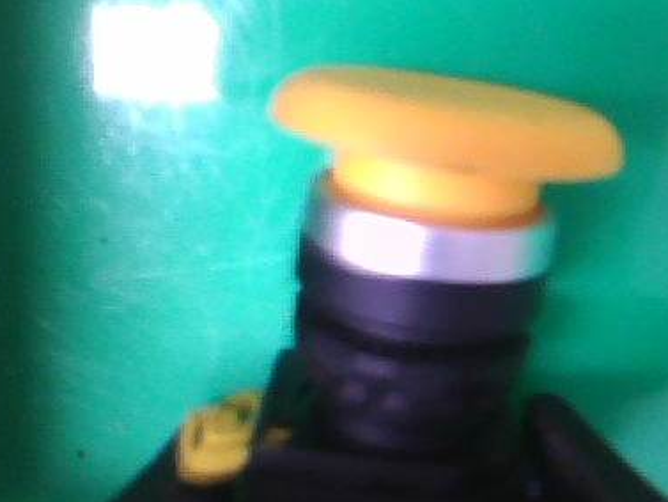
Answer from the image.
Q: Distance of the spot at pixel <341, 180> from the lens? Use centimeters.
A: Looks like 9.9 centimeters.
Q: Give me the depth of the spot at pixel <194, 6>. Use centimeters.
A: Close to 11.7 centimeters.
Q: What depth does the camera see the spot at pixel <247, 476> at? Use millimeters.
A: It's about 95 millimeters away.
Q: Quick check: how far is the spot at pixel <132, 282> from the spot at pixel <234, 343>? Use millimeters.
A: Around 17 millimeters.
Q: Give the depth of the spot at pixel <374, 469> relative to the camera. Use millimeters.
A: It's about 95 millimeters away.
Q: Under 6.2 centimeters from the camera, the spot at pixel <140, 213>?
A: No.
